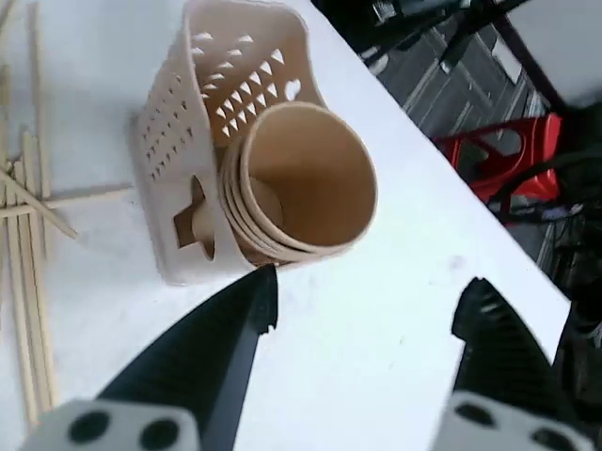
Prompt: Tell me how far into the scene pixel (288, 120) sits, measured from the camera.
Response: Pixel (288, 120) sits about 0.212 metres away.

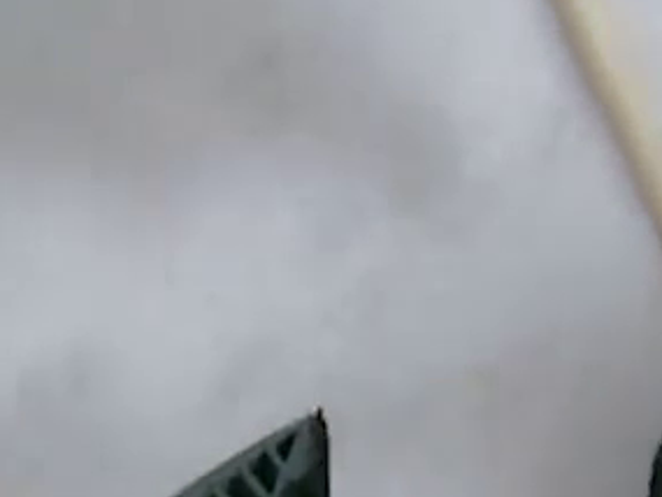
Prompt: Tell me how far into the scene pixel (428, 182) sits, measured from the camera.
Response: Pixel (428, 182) sits about 0.159 metres away.

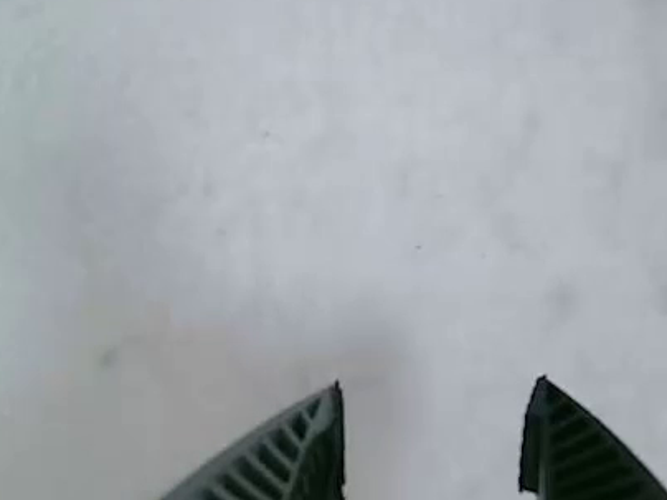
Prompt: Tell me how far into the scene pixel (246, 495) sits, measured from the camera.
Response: Pixel (246, 495) sits about 0.099 metres away.

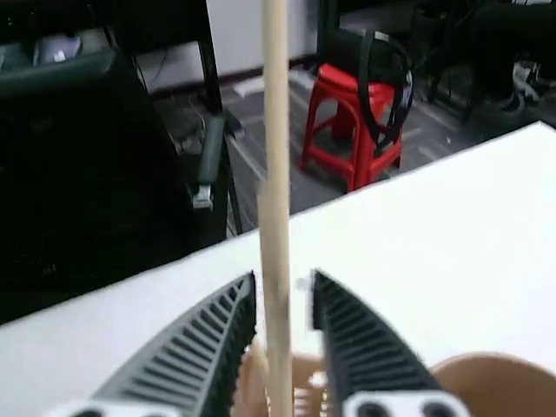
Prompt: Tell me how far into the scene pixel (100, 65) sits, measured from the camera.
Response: Pixel (100, 65) sits about 0.365 metres away.

